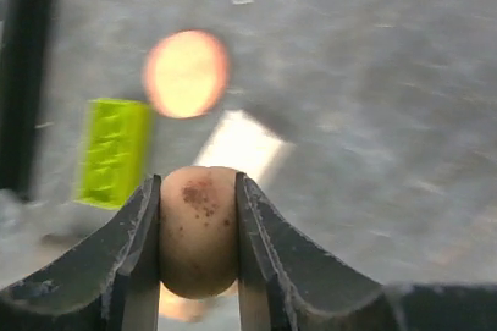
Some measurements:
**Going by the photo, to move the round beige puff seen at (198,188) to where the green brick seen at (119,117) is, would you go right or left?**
Left

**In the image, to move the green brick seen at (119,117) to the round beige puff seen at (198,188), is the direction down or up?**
Down

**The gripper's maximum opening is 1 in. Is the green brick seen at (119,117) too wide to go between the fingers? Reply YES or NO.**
YES

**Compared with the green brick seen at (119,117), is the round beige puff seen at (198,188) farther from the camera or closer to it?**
Closer

